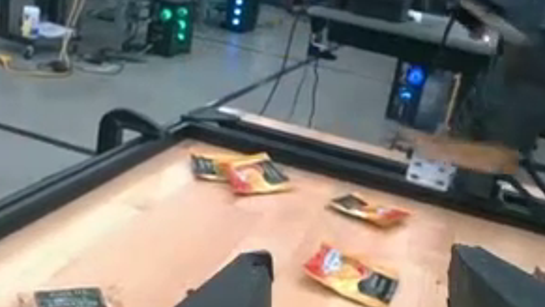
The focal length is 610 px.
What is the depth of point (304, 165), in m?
0.74
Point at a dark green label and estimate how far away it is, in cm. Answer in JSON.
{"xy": [79, 300], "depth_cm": 40.7}
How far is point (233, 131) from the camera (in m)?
0.77
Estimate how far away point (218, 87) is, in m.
4.43
